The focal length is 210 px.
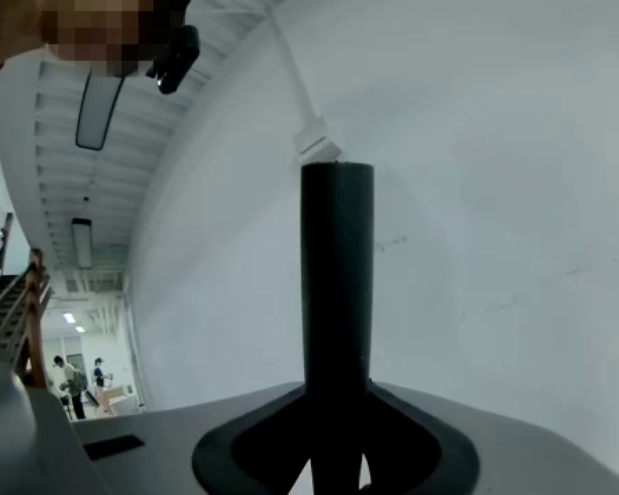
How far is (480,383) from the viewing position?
0.21m

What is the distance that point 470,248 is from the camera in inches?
9.97

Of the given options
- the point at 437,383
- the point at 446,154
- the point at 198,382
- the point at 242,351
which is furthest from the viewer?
the point at 198,382

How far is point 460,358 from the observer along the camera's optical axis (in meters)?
0.24

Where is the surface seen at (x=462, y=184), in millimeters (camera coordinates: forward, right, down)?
(270, 233, -106)

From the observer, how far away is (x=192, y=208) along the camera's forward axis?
890 millimetres

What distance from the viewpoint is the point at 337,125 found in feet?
1.44

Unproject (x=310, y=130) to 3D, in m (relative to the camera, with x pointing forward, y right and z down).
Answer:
(0.427, -0.003, -0.251)

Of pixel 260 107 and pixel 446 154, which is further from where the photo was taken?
pixel 260 107

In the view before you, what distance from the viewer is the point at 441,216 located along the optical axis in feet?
0.94

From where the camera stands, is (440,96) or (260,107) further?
(260,107)

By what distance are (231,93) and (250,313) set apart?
37.09 inches

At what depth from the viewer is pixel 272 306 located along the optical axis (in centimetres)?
50.2

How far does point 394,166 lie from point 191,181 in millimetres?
954

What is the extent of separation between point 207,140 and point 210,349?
0.89 meters

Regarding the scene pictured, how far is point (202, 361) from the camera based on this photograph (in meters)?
0.75

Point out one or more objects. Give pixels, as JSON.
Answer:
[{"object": "black tubular nozzle", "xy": [335, 275]}]

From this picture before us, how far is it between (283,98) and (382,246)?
547 mm
